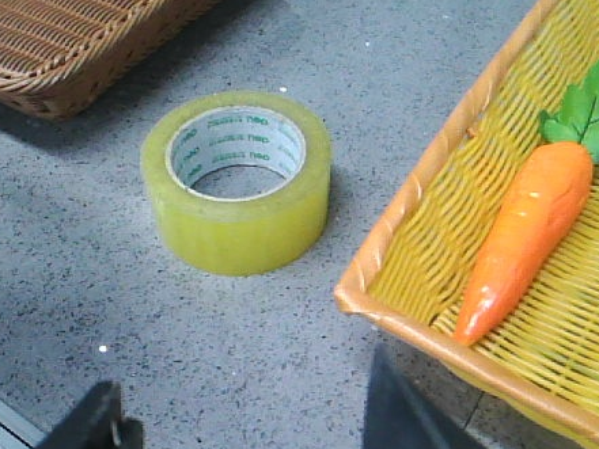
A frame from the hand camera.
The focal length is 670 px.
**I need the approach-axis distance from the fingertips to the yellow basket located at (582,358). I need it in inches.**
About 7.6 in.

**How far does the yellow basket located at (582,358) sit to either side of the jaws? I need it in inches.**
Right 6.5 in.

**In which direction and by how much should the end effector translate sideways to align with the toy carrot located at (548,193)? I need it in inches.**
Right 6.3 in.

